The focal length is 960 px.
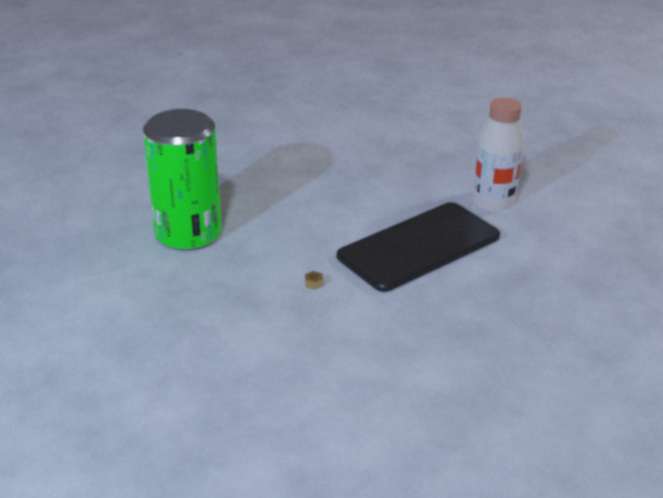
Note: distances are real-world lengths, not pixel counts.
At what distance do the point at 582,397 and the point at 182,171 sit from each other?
39.5cm

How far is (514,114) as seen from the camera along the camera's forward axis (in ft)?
3.05

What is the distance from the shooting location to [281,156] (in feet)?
3.50

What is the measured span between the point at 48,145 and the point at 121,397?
43.6cm

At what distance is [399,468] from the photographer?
2.284ft

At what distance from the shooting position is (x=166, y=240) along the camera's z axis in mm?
910

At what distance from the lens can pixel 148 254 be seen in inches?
35.85

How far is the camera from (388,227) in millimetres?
940

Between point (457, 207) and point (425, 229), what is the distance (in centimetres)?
5.4

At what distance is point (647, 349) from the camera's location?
80.9 cm

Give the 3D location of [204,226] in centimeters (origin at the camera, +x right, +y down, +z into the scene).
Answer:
(-12.0, -2.1, 90.5)

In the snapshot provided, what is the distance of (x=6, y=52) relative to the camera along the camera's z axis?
1.30 meters

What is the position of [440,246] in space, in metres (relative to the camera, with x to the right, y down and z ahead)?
(0.104, -0.002, 0.914)

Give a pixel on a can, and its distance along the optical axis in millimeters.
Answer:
[183,178], 867 millimeters

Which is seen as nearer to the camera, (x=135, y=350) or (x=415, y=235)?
(x=135, y=350)

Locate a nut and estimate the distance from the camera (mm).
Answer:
[314,280], 867 mm

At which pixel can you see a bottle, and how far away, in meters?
[499, 156], 0.947 meters

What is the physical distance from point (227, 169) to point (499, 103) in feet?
0.99

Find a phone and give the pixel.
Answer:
(417,246)
